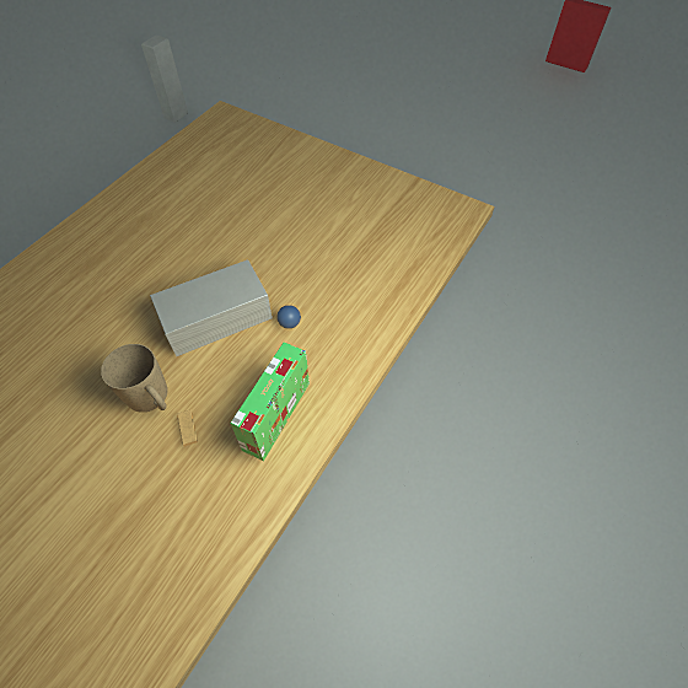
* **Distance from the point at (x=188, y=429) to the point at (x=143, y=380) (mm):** 120 millimetres
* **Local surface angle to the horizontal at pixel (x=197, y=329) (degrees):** 89°
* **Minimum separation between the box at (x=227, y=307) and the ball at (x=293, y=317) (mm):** 13 millimetres
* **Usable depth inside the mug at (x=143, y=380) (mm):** 77 millimetres
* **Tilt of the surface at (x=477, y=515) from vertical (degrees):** 90°
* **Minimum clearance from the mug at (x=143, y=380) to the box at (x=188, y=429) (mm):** 19 millimetres
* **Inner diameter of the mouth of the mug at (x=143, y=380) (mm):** 73 millimetres
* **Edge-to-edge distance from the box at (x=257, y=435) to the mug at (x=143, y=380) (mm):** 122 millimetres
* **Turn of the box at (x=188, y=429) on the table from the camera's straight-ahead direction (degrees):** 19°
